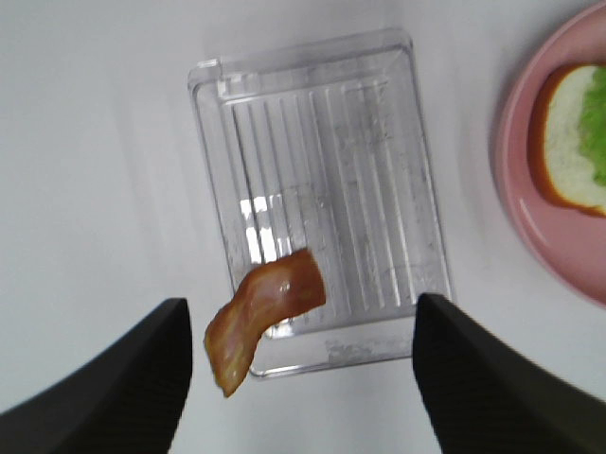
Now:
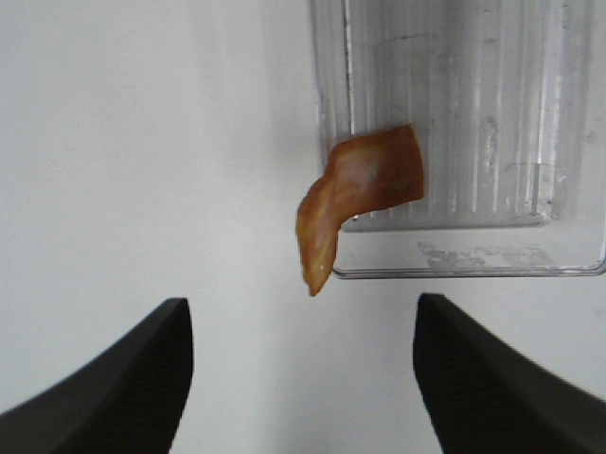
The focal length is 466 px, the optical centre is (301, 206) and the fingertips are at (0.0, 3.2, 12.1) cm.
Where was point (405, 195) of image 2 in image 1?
[312, 302]
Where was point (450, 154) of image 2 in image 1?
[341, 267]
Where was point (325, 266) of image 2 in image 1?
[238, 371]
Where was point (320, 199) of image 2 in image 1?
[229, 319]
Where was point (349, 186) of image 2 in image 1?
[266, 302]
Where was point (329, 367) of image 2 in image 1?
out of view
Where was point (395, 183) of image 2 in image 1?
[302, 294]
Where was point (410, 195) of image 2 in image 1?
[315, 302]
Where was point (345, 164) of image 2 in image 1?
[260, 285]
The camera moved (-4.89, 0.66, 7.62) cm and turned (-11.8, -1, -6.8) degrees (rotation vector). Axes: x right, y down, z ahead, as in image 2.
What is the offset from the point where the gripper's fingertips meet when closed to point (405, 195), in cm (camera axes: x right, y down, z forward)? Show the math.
Same point in image 1: (312, 302)
Lens distortion: small
With the camera's turn undone = (312, 302) rotated by (11.8, 1, 6.8) degrees = (314, 206)
Disparity in x = 314 − 405 = -91 px
Pixels from centre = 314 − 301 = 13 px
Depth = (focal length × move right − pixels from centre × move ahead) ÷ disparity = (466 × (-4.89) − 13 × 7.62) ÷ (-91) = (-2278.74 − 99.06) ÷ (-91) = -2377.8 ÷ (-91) = 26.1 cm
Right of the camera = (x − centre x) × depth ÷ focal length = (405 − 301) × 26.1 ÷ 466 = 5.8 cm
Down from the camera = (y − centre y) × depth ÷ focal length = (195 − 206) × 26.1 ÷ 466 = -0.6 cm
Offset = (right, down, depth) − fingertips = (5.8, -0.6, 26.1) − (0.0, 3.2, 12.1) = (5.8, -3.8, 14.0) cm
Between the fingers? no
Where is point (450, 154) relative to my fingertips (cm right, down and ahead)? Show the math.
Same point in image 1: (341, 267)
Lens distortion: small
With the camera's turn undone = (341, 267) rotated by (11.8, 1, 6.8) degrees = (347, 176)
Disparity in x = 347 − 450 = -103 px
Pixels from centre = 347 − 301 = 46 px
Depth = (focal length × move right − pixels from centre × move ahead) ÷ disparity = (466 × (-4.89) − 46 × 7.62) ÷ (-103) = (-2278.74 − 350.52) ÷ (-103) = -2629.26 ÷ (-103) = 25.5 cm
Right of the camera = (x − centre x) × depth ÷ focal length = (450 − 301) × 25.5 ÷ 466 = 8.2 cm
Down from the camera = (y − centre y) × depth ÷ focal length = (154 − 206) × 25.5 ÷ 466 = -2.8 cm
Offset = (right, down, depth) − fingertips = (8.2, -2.8, 25.5) − (0.0, 3.2, 12.1) = (8.2, -6.0, 13.4) cm
Between the fingers? no
